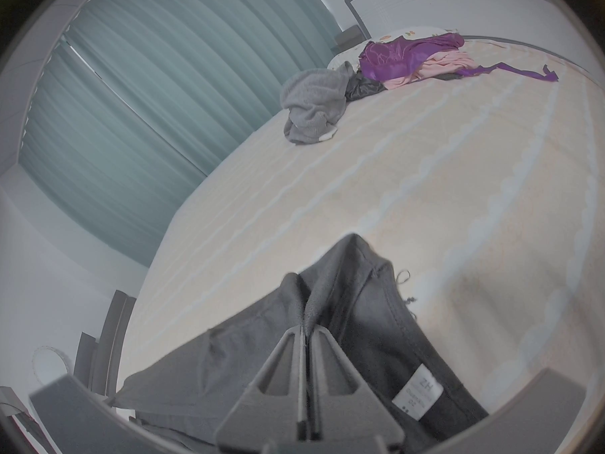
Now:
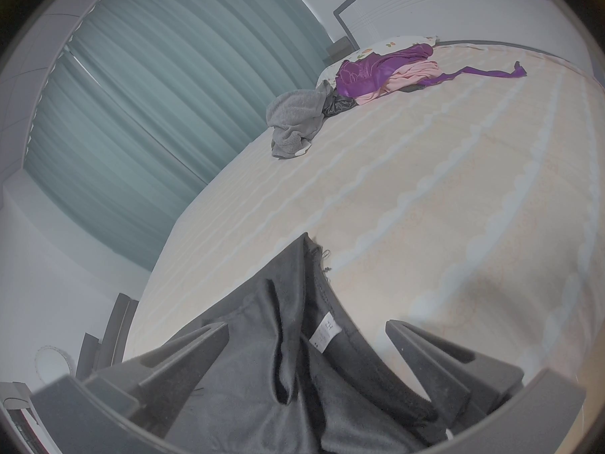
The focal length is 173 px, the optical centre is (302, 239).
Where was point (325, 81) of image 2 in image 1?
[347, 63]
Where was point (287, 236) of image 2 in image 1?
[330, 242]
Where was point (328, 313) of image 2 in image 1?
[423, 366]
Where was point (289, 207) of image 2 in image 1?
[325, 203]
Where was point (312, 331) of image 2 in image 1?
[395, 389]
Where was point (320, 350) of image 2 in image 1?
[414, 416]
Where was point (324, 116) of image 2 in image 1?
[347, 99]
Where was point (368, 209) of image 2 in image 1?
[450, 213]
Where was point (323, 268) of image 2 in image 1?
[405, 298]
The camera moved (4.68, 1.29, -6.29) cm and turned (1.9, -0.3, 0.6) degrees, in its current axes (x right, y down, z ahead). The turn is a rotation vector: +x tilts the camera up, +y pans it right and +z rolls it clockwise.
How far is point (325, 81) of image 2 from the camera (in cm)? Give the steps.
In image 1: (347, 63)
Lens distortion: too large to triangulate
Estimated depth ≈ 40.5 cm
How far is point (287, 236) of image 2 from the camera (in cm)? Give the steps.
In image 1: (330, 242)
Lens distortion: small
Without the rotation = (330, 242) rotated by (-1.9, 0.3, -0.6) degrees = (331, 247)
Disparity in x = 331 − 287 = 44 px
Pixels from centre = 331 − 302 = 29 px
Depth = (focal length × move right − pixels from centre × move ahead) ÷ disparity = (173 × 4.68 − 29 × (-6.29)) ÷ 44 = (809.64 − (-182.41)) ÷ 44 = 992.05 ÷ 44 = 22.5 cm
